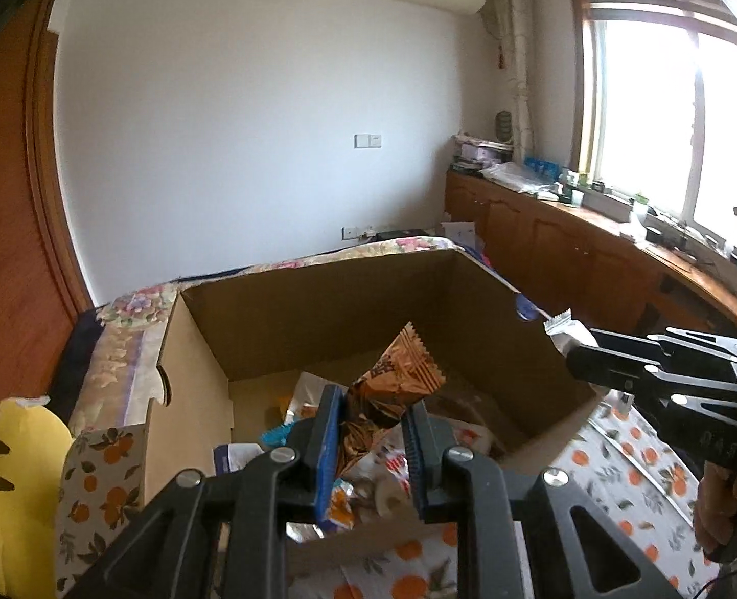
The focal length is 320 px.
- the surface at 448,165 distance from lens: 2.03 m.
- direct distance the surface at 313,127–the surface at 355,149: 0.30 m.
- the surface at 220,155 distance from viewpoint: 1.50 m.
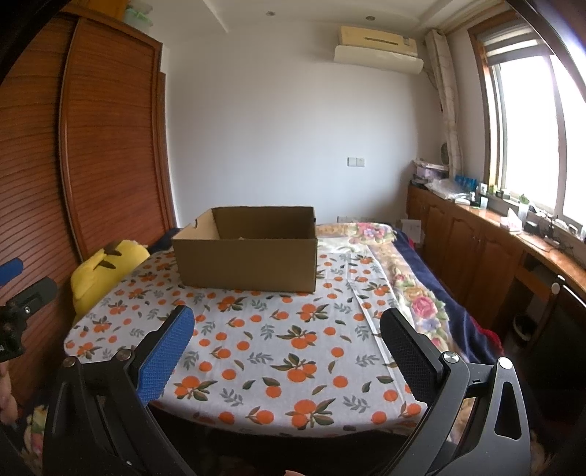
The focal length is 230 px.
- the surface at 340,213 distance from lens: 2.26 m.
- direct distance the surface at 471,249–the surface at 291,314: 1.42 m.
- the surface at 291,314 distance from viewpoint: 0.40 m.
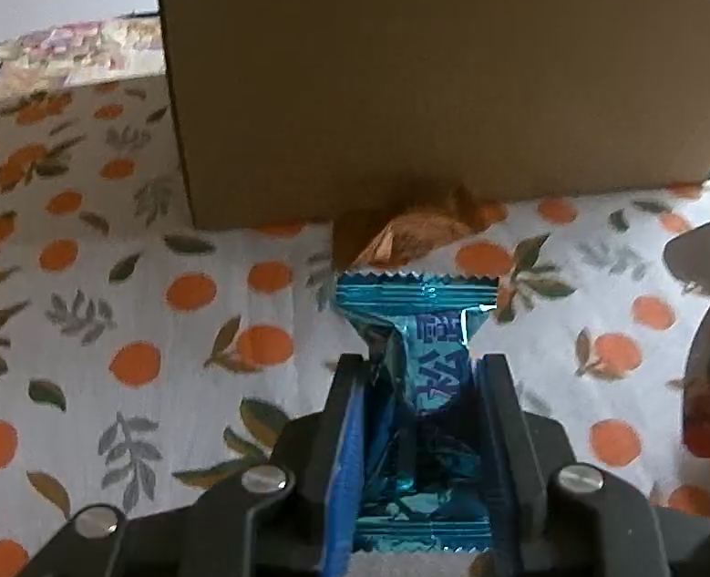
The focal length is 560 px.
- the surface at 49,243 distance from lens: 0.24 m.
- direct distance the surface at 622,159–the surface at 683,170: 0.05 m.
- the surface at 683,170 distance from viewpoint: 0.28 m.
